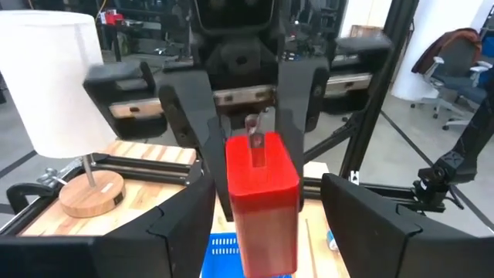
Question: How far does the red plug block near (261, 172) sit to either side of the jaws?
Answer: 0.5 cm to the left

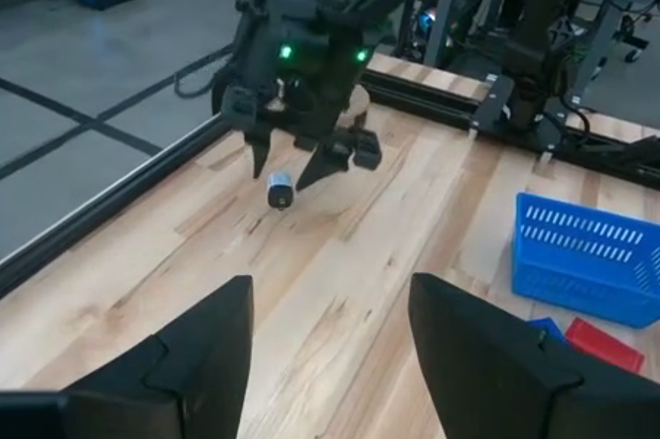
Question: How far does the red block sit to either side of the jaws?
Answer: 27.0 cm to the right

